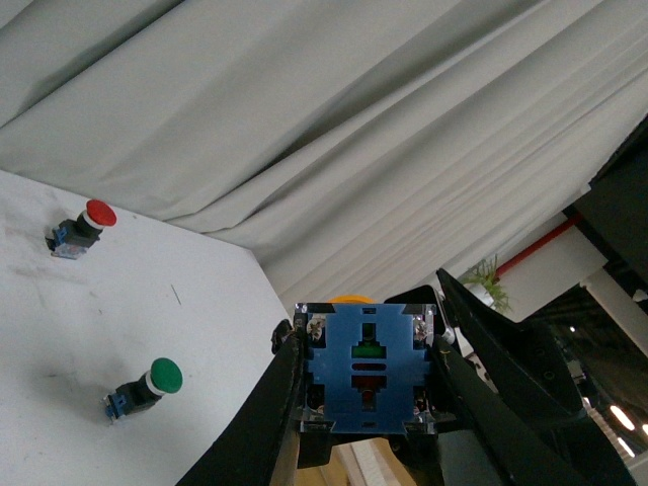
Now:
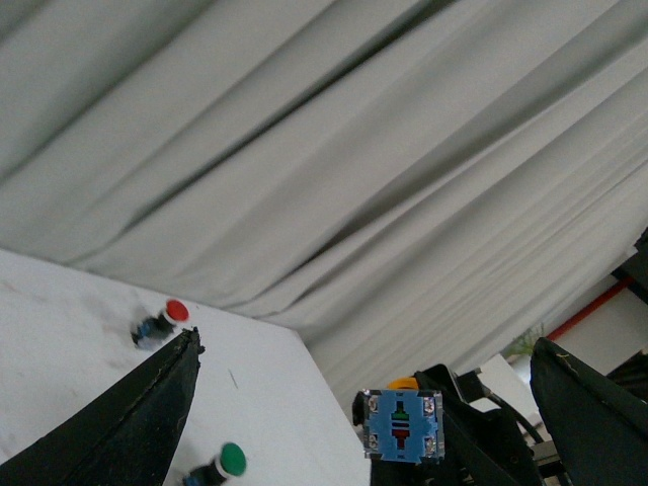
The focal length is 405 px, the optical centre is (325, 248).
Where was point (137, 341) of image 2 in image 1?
[54, 248]
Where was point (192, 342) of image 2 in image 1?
on the gripper
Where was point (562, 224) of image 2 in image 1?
[530, 150]
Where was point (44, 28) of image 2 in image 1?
out of view
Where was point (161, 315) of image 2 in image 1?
[80, 217]
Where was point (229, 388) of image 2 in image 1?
[170, 304]
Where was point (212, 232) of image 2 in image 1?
[143, 122]
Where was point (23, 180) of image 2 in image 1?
out of view
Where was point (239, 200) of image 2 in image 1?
[174, 83]
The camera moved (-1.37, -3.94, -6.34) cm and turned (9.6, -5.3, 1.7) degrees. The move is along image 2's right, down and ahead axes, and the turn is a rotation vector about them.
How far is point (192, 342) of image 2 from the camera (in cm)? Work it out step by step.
Same point in image 1: it moves with the camera, so can't triangulate
Depth by eye ≈ 9.7 cm
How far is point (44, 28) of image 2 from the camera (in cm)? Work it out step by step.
Same point in image 1: out of view, so can't triangulate
Depth by eye ≈ 31.4 cm
